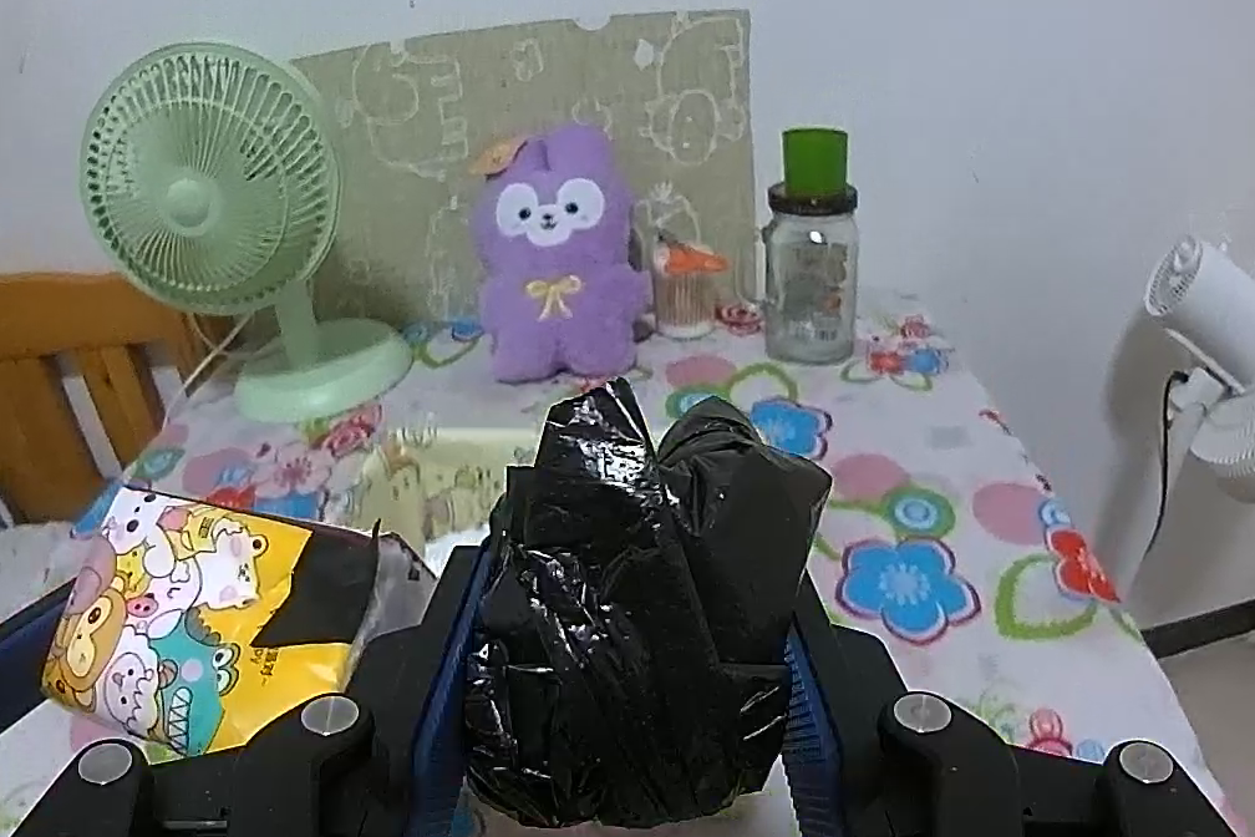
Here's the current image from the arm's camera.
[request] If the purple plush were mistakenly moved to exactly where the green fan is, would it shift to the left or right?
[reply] left
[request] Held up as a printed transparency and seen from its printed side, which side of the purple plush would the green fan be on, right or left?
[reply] left
